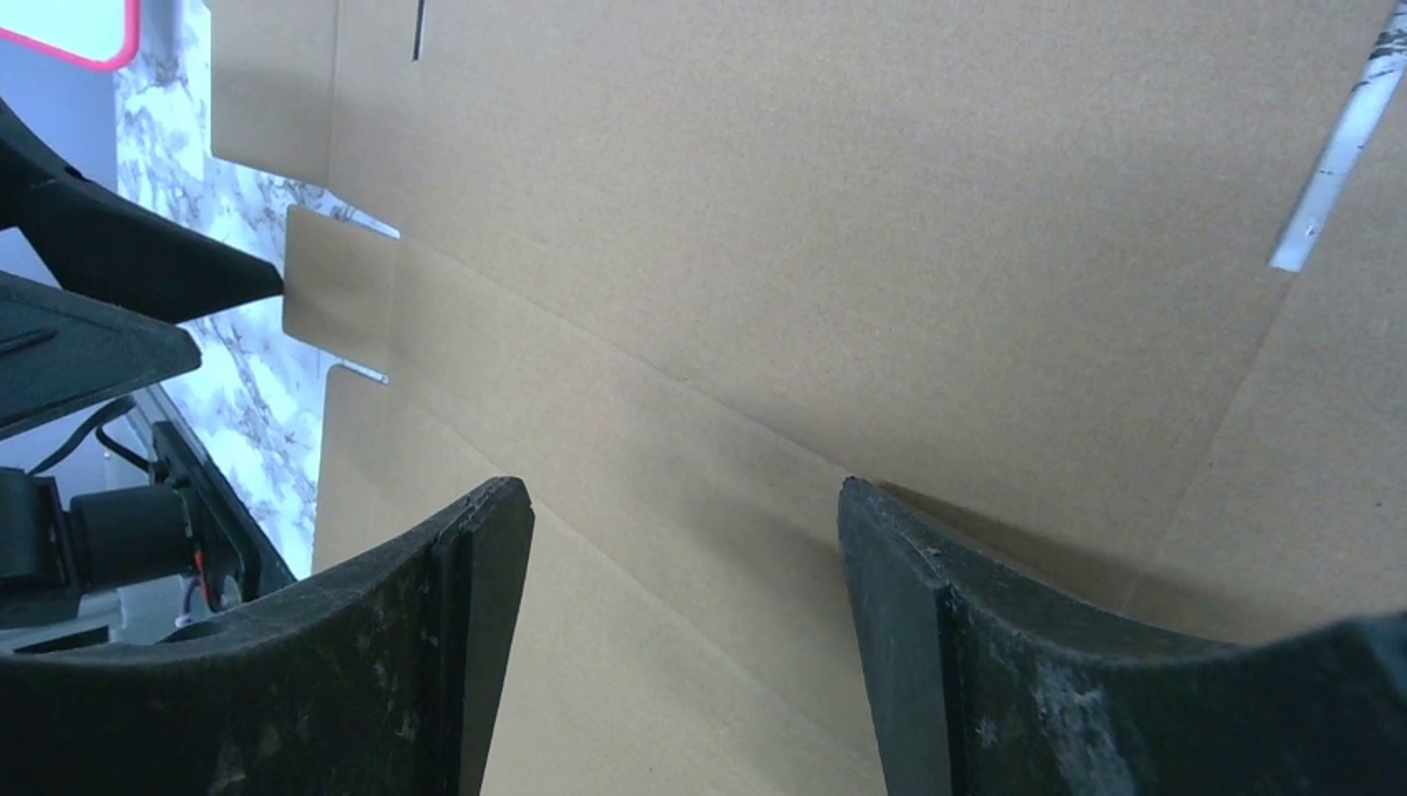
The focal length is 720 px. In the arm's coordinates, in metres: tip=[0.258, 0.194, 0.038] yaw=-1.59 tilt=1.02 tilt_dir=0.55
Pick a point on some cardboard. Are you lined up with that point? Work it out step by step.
Cardboard: at (818, 241)
Going straight down, the gripper lands at: (759, 476)
Offset right in the image ≈ 0.017 m
Offset up in the image ≈ 0.052 m
Image right, in the arm's axes = (cos(yaw), sin(yaw)) = (cos(-1.59), sin(-1.59)) = (-0.019, -1.000)
Image up, in the arm's axes = (-sin(yaw), cos(yaw)) = (1.000, -0.019)
Move = offset right × image right + offset up × image up = 0.017 × (-0.019, -1.000) + 0.052 × (1.000, -0.019) = (0.052, -0.018) m
New position = tip + move = (0.258, 0.194) + (0.052, -0.018) = (0.310, 0.176) m
Length of the move = √(0.052² + (-0.018)²) = 0.055 m
Lined up (within 0.02 m)? 0.055 ≥ 0.02, so no
